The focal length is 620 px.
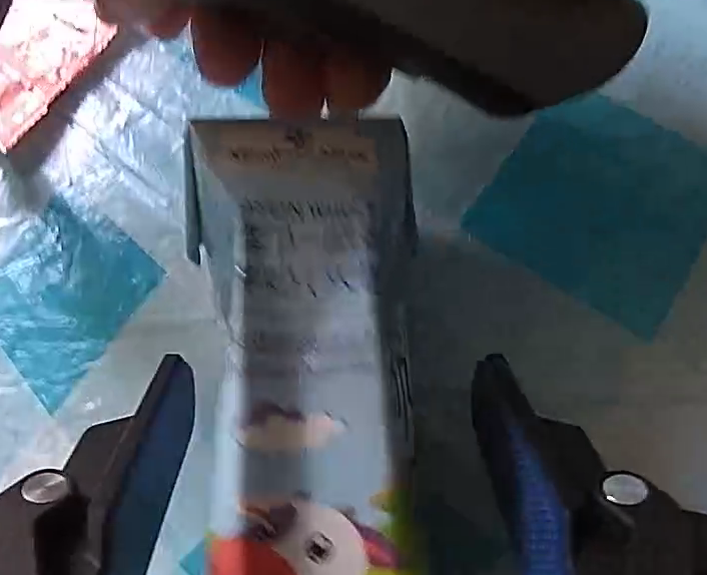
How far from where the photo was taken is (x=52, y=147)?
0.183 m

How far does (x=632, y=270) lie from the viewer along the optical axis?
0.434ft

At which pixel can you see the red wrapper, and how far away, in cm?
[32,72], 19.6 cm

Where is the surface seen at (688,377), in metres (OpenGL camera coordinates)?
(0.074, -0.022, -0.121)

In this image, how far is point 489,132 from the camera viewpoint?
0.505ft

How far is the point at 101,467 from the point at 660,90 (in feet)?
0.517

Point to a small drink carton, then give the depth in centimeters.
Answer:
(322, 463), 9.0 centimeters

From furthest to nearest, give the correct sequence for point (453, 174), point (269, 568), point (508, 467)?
point (453, 174) → point (508, 467) → point (269, 568)

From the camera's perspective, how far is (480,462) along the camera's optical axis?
0.127 meters

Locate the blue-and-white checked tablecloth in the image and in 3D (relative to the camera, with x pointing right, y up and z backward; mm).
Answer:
[592, 212], at (58, 17, -140)

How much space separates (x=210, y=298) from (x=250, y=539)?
0.081 meters

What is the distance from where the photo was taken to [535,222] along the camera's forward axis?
14.3cm

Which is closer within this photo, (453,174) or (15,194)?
(453,174)

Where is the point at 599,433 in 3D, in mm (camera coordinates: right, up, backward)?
(52, -32, -122)

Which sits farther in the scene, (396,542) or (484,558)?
(484,558)

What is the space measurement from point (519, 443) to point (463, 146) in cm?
8.5

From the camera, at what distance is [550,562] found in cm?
7.8

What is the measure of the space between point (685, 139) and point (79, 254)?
6.66 inches

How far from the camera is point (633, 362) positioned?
4.93 inches

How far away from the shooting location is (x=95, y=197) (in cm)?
17.1
